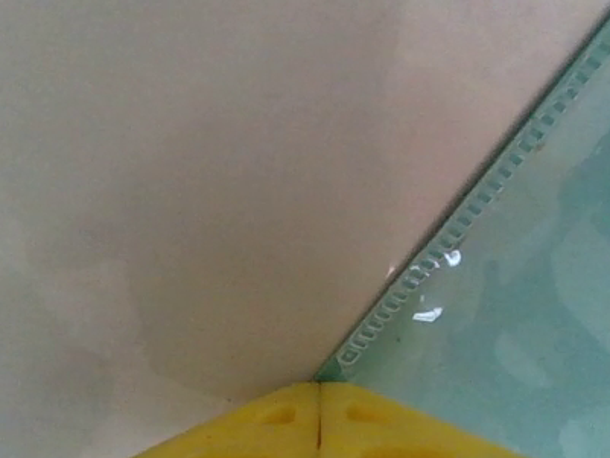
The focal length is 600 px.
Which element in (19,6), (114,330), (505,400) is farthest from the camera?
(505,400)

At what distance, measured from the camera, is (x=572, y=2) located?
2.49 inches

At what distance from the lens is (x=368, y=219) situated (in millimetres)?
77

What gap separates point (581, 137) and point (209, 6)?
4.8cm

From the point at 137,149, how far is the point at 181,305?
0.077ft

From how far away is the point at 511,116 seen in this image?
0.07 m

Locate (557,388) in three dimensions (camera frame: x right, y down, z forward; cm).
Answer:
(4.3, 2.7, 10.3)

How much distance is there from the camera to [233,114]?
6.6 centimetres

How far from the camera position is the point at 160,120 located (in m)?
0.07

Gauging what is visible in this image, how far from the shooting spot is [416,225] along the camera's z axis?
78 millimetres

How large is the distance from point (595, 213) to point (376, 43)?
0.137 ft

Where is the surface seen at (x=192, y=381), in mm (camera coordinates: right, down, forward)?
(-16, 22, 89)

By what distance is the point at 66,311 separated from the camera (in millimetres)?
78

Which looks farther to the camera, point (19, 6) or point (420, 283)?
point (420, 283)

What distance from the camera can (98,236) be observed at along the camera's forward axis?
0.238 feet

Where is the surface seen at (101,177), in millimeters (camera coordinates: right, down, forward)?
(-23, -6, 68)

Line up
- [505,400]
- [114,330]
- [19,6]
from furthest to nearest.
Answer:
[505,400], [114,330], [19,6]

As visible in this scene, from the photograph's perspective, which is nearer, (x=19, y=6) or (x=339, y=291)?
(x=19, y=6)

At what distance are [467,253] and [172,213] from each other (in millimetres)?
40

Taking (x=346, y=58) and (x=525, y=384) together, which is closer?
(x=346, y=58)

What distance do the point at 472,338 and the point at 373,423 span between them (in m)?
0.02

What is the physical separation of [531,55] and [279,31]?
0.095 feet

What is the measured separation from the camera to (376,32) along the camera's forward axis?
63 mm
